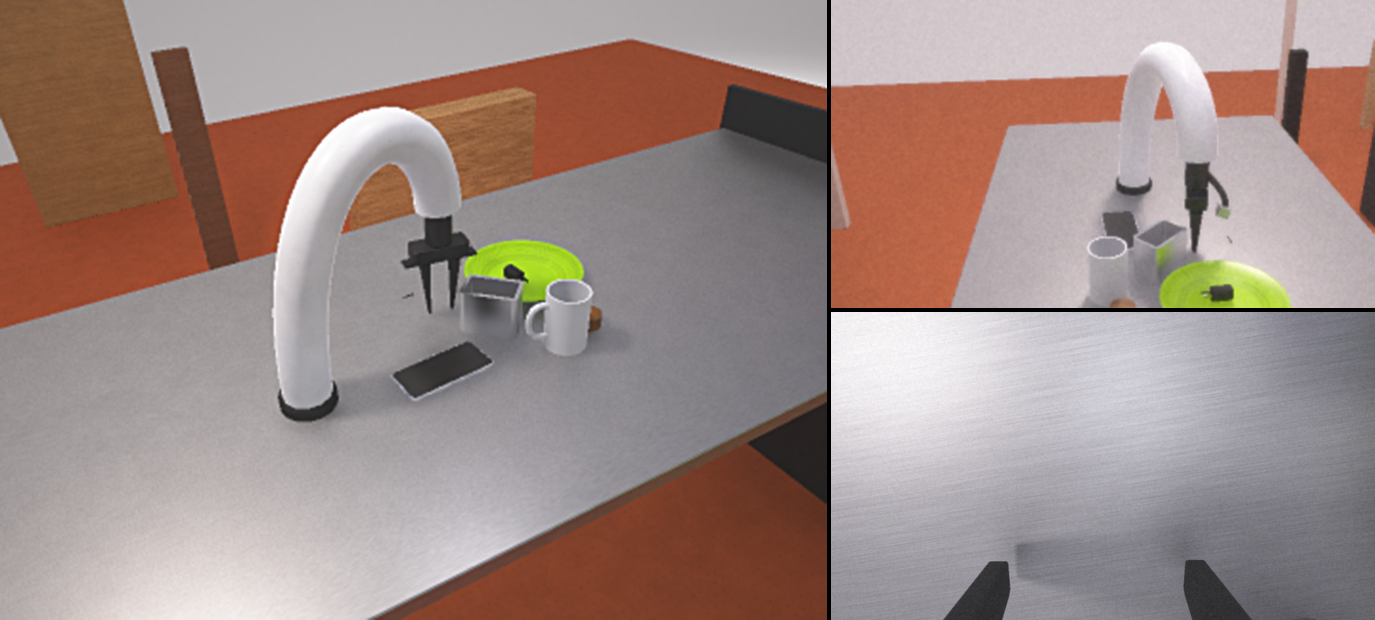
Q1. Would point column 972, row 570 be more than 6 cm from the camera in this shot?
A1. Yes

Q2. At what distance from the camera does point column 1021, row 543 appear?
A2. It's roughly 9.1 cm from the lens.

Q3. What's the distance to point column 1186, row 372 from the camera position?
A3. 8.0 cm, roughly.

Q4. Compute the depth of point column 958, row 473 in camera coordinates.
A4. The camera is 8.6 cm from point column 958, row 473.

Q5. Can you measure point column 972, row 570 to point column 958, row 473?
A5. ~2.4 cm

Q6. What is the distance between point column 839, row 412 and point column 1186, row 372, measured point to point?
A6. I'd say 7.1 cm.

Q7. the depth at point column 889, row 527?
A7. Around 9.0 cm.

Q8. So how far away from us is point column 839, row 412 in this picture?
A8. About 8.2 cm.

